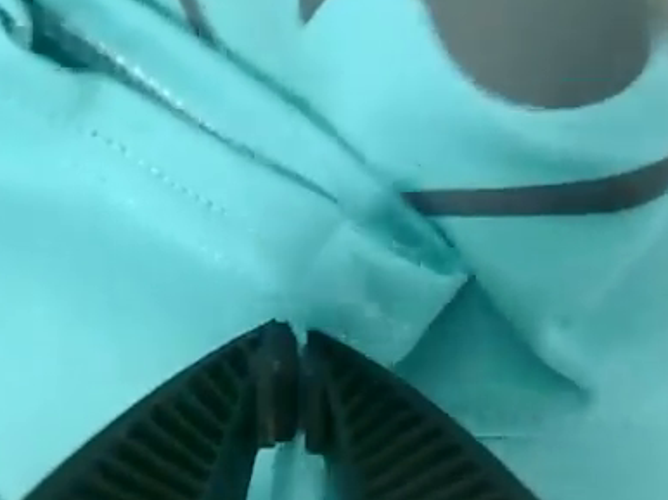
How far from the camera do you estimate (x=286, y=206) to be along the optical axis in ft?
0.416

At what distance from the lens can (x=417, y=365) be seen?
135mm

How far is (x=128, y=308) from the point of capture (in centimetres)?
13.4

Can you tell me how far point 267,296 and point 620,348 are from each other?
0.194ft

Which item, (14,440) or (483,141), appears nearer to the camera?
(483,141)

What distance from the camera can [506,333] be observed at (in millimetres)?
132

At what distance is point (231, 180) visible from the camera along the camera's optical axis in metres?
0.126

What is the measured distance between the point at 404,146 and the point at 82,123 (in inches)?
2.01

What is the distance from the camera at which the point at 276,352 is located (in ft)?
0.397

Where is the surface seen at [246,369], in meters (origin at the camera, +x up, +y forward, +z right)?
(-0.018, 0.118, -0.013)

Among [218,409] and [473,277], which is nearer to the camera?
[218,409]

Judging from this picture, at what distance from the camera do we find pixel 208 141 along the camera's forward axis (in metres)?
0.125

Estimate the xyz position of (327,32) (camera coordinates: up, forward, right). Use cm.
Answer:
(3.4, 12.0, -0.1)

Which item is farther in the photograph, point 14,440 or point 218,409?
point 14,440

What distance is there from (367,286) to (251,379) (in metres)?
0.025

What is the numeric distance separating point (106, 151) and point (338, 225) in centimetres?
3.9

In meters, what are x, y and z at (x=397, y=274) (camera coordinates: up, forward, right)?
(-0.004, 0.127, 0.010)

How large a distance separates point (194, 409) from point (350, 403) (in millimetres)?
22

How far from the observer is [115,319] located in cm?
13.4

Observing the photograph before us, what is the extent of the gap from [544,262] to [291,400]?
0.149 ft

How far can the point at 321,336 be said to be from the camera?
0.129 m
